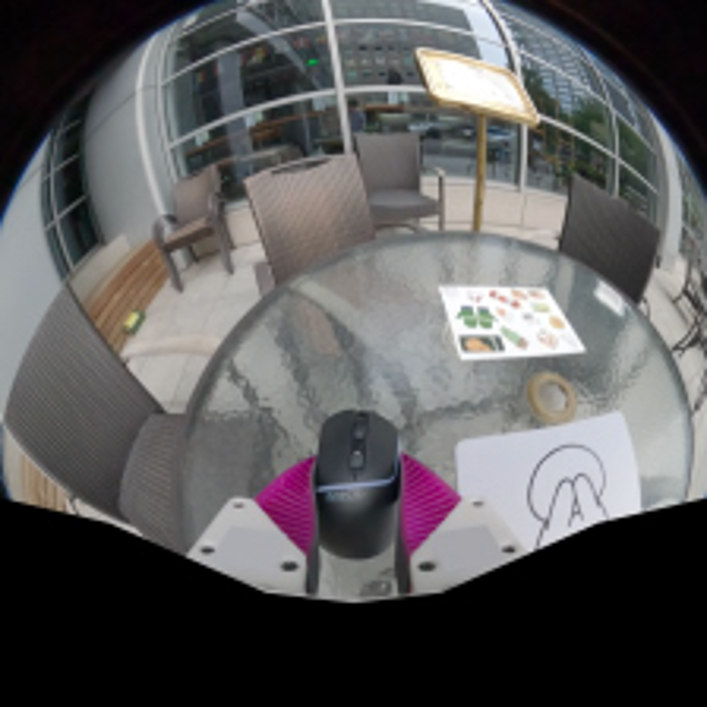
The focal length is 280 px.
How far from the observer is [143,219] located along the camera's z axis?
189.8 centimetres

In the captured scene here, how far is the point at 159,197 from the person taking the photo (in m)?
1.810

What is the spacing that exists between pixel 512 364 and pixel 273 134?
2.885 meters

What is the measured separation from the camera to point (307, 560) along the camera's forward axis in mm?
66

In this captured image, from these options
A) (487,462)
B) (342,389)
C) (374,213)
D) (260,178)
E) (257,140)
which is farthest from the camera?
(257,140)

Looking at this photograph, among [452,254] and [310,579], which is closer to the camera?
[310,579]

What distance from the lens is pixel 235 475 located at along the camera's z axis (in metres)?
0.257

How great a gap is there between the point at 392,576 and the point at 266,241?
1110 millimetres

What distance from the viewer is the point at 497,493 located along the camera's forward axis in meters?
0.210

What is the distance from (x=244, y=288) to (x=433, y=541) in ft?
7.022

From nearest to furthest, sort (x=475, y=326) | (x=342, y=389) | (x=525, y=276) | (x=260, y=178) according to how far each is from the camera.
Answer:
(x=342, y=389), (x=475, y=326), (x=525, y=276), (x=260, y=178)

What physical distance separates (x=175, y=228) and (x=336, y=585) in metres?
2.962

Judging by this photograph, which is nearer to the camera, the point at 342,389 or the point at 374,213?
the point at 342,389

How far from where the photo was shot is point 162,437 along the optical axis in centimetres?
66.9

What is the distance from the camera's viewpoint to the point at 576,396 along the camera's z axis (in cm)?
26.2

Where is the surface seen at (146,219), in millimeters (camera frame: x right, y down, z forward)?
(-2087, -1341, 1907)

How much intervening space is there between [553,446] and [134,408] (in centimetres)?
102.1

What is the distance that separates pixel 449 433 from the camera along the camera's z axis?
0.867 ft

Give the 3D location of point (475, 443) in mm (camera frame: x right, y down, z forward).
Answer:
(123, 92, 251)

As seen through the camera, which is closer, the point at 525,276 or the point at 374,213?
the point at 525,276

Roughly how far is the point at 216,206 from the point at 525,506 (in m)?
2.373

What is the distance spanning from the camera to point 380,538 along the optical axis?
0.425ft

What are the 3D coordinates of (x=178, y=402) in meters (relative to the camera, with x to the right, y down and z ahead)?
(-0.961, 0.272, 1.271)
